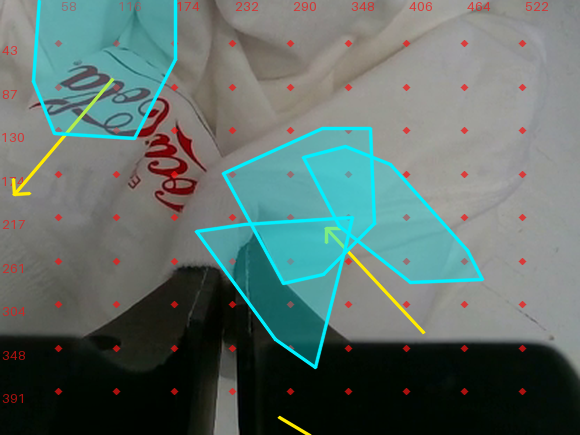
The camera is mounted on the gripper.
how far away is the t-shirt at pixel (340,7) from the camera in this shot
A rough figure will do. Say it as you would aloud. Seventeen centimetres.
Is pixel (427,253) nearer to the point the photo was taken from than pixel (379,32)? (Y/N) N.
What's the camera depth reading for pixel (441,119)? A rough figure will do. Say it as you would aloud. Nineteen centimetres.
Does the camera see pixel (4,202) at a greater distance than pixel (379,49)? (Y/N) N.
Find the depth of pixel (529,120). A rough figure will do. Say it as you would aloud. Nineteen centimetres.
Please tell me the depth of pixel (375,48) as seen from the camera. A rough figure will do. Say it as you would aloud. Nineteen centimetres.
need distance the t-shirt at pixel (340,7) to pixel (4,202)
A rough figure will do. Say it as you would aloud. Twelve centimetres.
